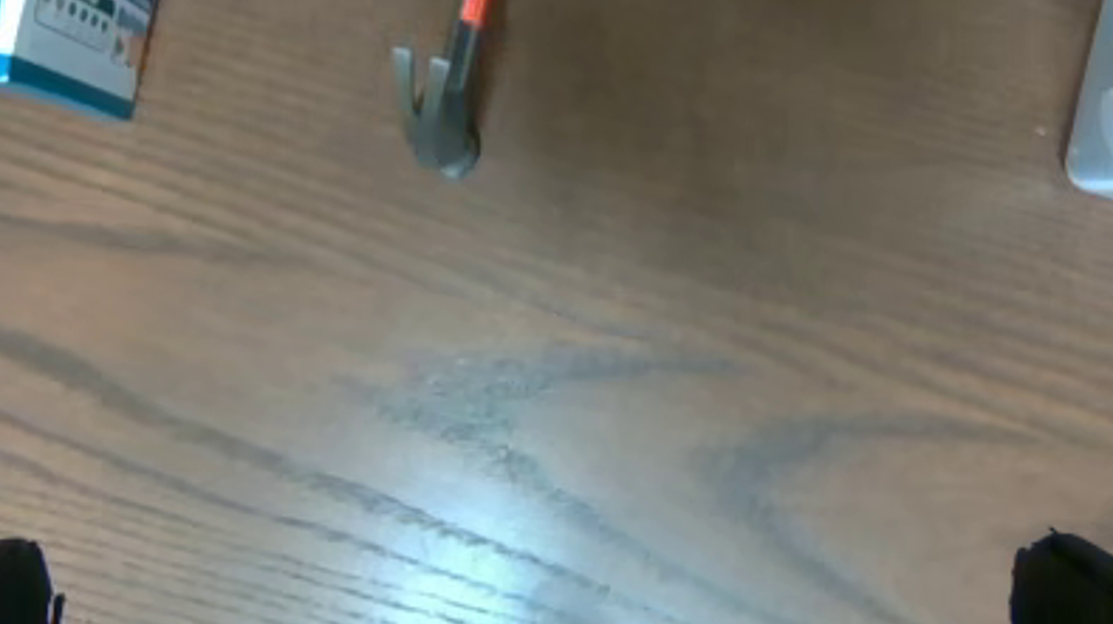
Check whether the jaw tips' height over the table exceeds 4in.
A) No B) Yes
B
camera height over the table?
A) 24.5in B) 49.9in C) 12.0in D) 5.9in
C
